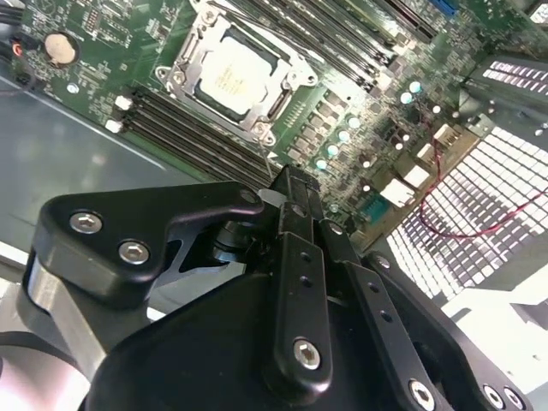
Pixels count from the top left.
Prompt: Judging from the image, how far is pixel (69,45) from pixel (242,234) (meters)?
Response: 0.218 meters

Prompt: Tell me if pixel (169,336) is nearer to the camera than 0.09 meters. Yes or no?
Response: Yes

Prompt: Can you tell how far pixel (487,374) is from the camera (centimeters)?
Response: 8.5 centimeters

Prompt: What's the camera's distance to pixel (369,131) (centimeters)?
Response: 27.1 centimeters

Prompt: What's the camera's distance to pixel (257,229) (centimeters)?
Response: 11.5 centimeters

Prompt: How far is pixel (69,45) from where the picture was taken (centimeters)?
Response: 23.6 centimeters

